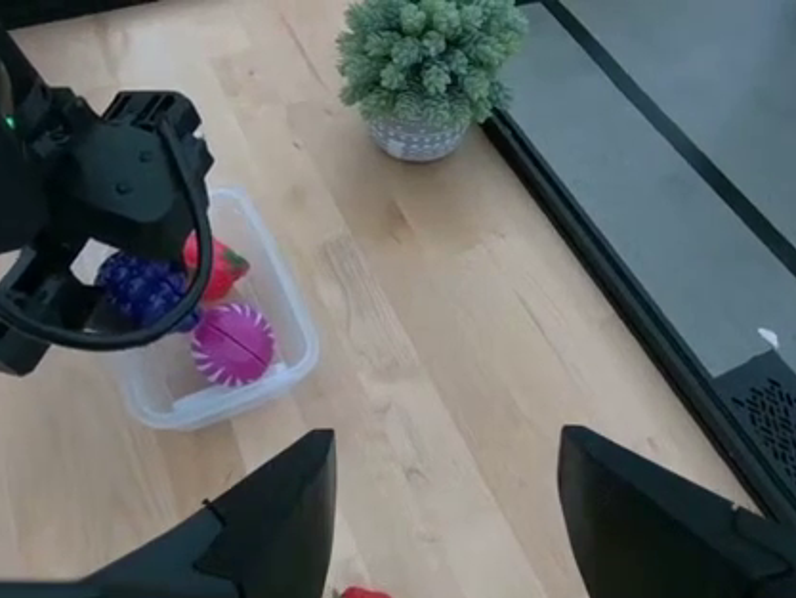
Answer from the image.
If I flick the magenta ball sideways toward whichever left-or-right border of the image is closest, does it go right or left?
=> left
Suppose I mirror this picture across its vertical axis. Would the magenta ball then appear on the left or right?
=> right
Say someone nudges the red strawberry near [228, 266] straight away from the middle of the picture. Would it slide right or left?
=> left
